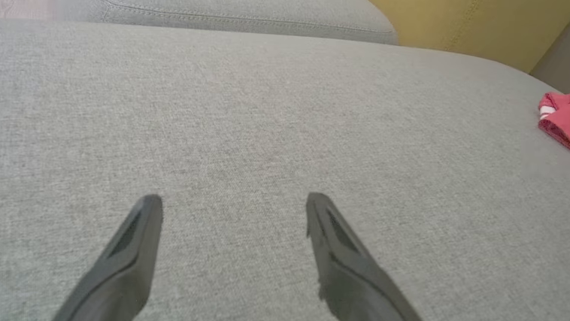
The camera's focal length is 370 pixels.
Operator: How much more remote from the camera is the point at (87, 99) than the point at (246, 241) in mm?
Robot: roughly 38 millimetres
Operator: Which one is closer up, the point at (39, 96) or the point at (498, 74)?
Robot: the point at (39, 96)
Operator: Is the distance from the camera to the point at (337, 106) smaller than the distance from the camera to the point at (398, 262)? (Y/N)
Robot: N
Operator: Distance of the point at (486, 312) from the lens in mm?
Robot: roughly 172 millimetres
